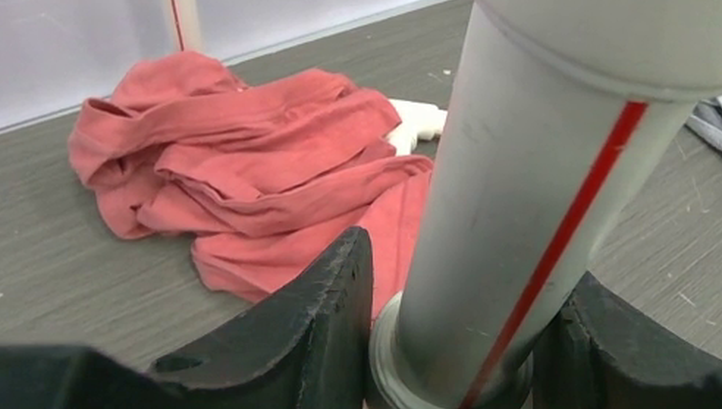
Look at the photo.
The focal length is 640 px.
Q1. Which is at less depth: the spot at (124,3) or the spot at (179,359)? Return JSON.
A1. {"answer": "spot at (179,359)"}

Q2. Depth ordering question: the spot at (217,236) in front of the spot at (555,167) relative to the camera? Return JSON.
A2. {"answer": false}

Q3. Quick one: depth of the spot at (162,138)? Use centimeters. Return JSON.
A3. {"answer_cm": 48.5}

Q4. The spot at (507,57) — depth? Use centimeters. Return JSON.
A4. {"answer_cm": 6.1}

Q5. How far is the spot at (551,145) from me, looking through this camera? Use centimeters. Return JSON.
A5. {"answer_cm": 6.5}

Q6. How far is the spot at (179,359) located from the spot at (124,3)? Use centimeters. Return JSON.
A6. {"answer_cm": 55.9}

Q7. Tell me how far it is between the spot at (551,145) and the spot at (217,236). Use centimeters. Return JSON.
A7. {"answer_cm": 43.8}

